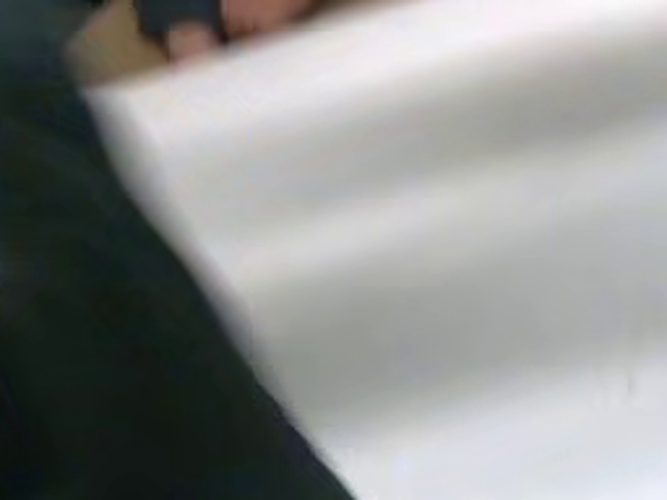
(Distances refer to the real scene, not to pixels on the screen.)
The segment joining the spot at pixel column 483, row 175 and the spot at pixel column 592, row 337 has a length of 14.1 centimeters.
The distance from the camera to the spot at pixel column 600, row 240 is 47.7 centimeters.
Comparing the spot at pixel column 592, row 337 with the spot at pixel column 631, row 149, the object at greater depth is the spot at pixel column 631, row 149.
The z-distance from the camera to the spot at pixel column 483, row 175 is 54.8 centimeters.
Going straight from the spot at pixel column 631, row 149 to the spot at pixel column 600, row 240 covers 7.3 centimeters.
